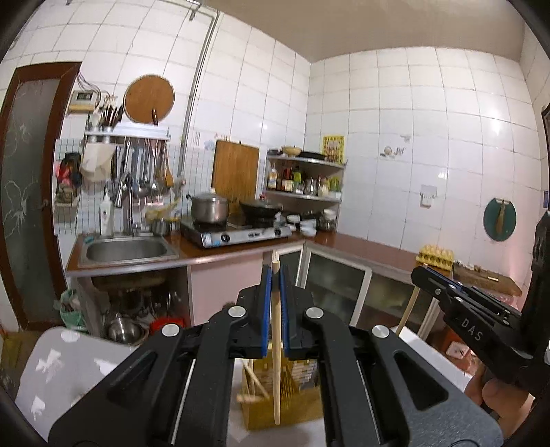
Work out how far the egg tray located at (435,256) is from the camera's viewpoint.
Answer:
114.8 cm.
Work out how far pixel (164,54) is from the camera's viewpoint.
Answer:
103.6 cm.
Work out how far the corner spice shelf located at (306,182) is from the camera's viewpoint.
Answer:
192.1 cm.
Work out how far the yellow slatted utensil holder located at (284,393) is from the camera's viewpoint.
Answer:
23.7 cm.
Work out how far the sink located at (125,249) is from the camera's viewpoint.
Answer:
91.1 cm.
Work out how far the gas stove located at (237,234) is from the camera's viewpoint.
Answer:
123.1 cm.
